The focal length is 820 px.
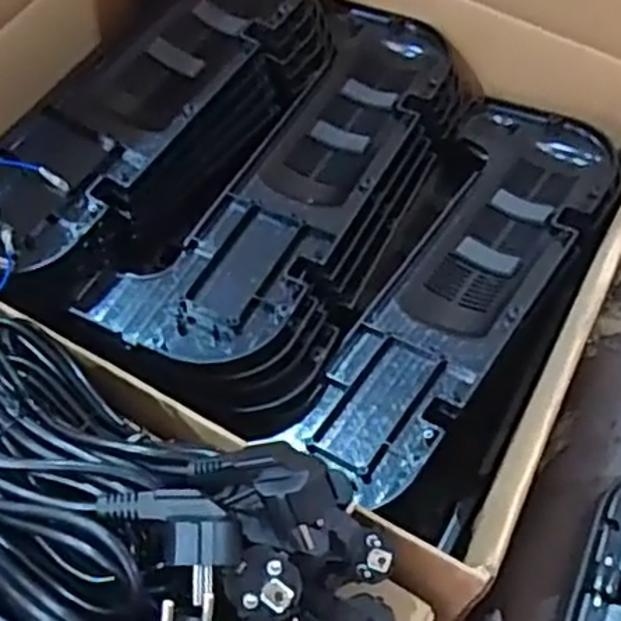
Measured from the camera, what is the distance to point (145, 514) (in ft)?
1.24

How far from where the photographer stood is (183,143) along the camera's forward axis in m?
0.73

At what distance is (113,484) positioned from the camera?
0.40 meters

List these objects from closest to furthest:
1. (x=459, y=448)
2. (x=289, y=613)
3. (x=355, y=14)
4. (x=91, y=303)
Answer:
1. (x=289, y=613)
2. (x=91, y=303)
3. (x=459, y=448)
4. (x=355, y=14)

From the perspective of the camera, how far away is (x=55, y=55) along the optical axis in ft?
2.73

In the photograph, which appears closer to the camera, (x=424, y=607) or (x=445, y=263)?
(x=424, y=607)

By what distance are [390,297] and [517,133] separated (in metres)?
0.24

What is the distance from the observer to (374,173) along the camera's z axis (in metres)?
0.76

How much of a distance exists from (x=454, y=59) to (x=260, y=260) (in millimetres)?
351

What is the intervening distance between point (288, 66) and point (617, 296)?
0.38 m

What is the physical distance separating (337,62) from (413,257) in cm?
23.2

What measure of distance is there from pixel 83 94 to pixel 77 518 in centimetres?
48.3

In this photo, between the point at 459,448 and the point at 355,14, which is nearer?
the point at 459,448

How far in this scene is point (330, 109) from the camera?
0.82 meters

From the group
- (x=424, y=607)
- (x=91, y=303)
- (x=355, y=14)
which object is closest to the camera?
(x=424, y=607)

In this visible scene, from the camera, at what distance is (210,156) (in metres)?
0.75

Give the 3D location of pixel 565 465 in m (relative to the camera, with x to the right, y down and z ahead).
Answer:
(0.205, 0.125, 0.668)

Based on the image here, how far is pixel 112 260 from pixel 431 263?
0.932 ft

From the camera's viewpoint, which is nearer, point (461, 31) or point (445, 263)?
point (445, 263)

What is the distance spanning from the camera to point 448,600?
1.700 feet

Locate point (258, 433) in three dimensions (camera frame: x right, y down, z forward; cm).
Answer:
(-4.0, 9.4, 62.1)

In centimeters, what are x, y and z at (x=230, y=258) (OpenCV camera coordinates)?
(-6.8, -4.3, 69.0)

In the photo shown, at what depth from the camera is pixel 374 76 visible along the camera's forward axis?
84.7 centimetres
